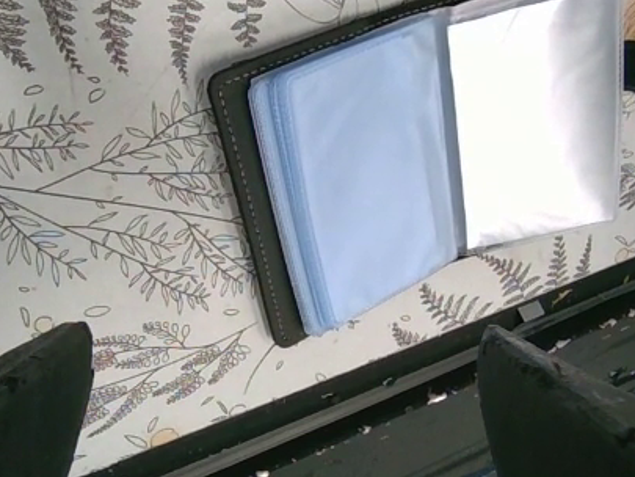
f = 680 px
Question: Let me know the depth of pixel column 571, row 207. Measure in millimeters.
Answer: 266 millimeters

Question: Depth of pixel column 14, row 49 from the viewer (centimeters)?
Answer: 17.4 centimeters

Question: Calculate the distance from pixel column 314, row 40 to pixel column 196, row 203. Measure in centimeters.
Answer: 6.3 centimeters

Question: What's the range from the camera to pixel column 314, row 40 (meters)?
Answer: 0.210 meters

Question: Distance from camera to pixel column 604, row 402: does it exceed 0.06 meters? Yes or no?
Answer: yes

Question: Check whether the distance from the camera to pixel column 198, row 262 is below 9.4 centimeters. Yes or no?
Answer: no

